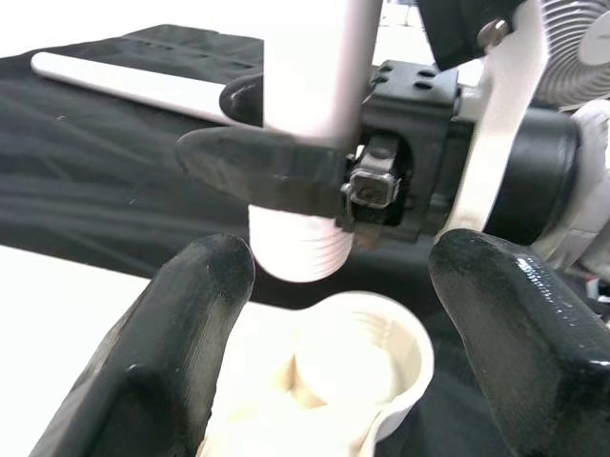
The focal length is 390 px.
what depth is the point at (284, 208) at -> 12.5 cm
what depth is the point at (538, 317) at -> 6.1 cm
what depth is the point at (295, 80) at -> 11.2 cm
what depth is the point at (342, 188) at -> 11.2 cm
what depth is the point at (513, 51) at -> 8.9 cm
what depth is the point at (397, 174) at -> 11.4 cm
